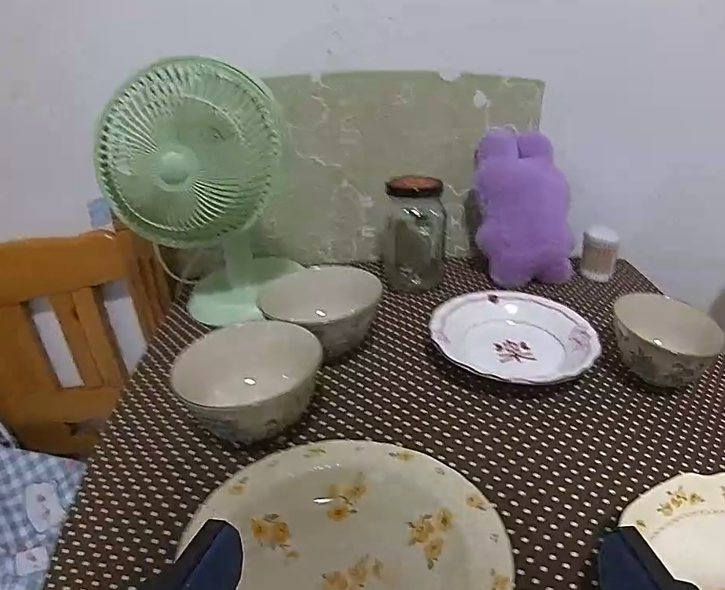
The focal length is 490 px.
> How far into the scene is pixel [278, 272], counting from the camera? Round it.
65 centimetres
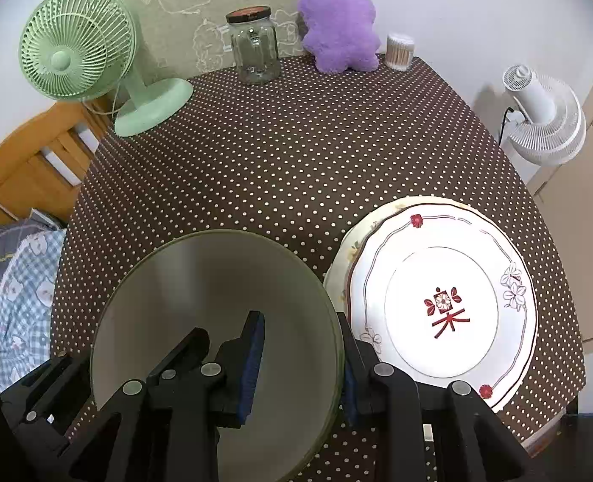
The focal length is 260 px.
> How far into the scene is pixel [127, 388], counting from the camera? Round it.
6 centimetres
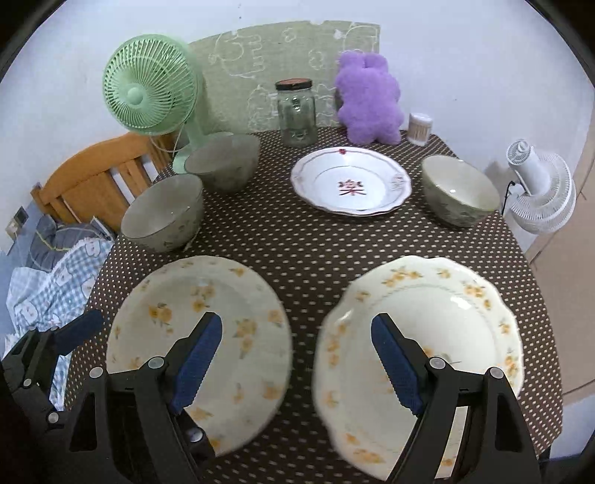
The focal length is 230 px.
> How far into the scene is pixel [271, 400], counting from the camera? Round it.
15 centimetres
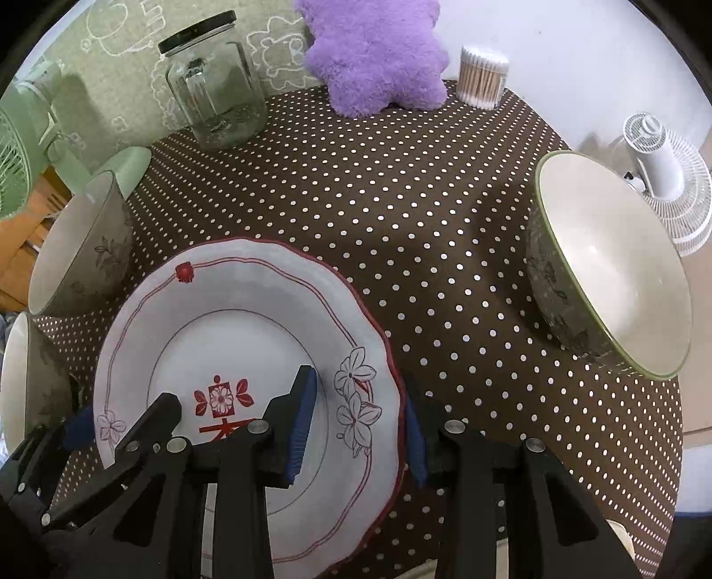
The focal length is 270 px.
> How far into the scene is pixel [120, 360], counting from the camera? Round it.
12 centimetres
